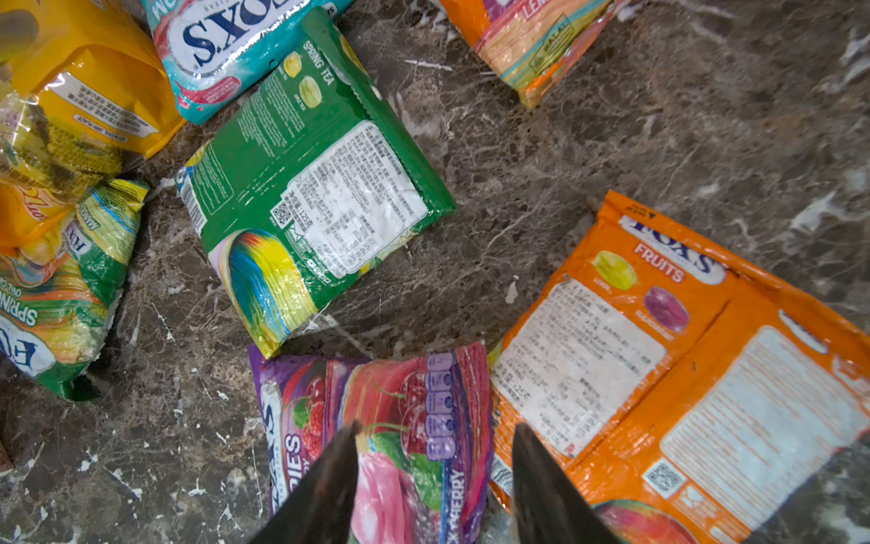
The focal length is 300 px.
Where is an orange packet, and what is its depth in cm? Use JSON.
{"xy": [635, 295], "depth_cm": 12.6}
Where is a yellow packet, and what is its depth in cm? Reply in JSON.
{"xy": [89, 114], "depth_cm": 17.7}
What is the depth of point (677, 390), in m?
0.120
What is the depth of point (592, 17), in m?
0.127
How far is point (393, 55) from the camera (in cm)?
18.4
